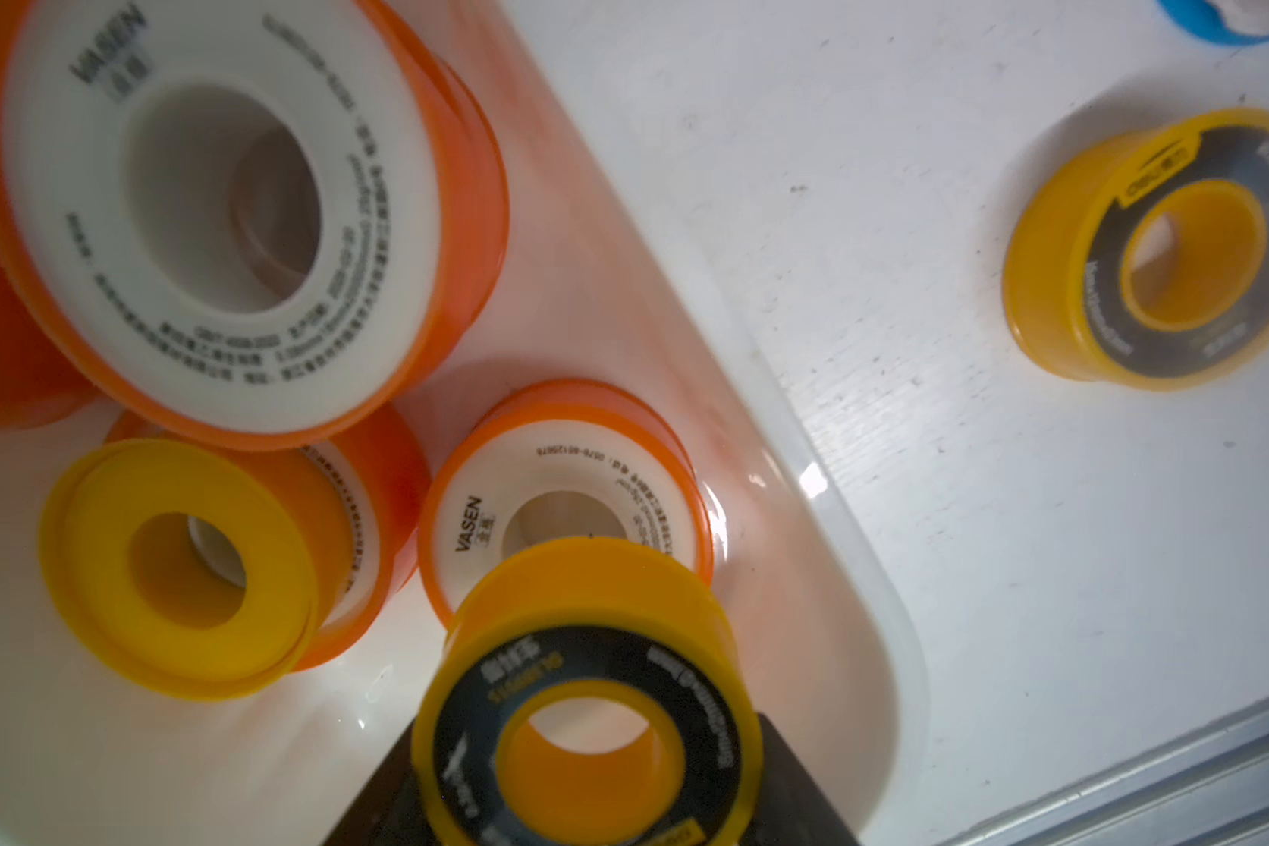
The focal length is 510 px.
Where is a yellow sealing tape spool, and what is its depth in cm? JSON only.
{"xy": [588, 617], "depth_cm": 7.0}
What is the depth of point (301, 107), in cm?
7.5
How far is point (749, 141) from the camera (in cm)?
12.1
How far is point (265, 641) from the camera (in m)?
0.11
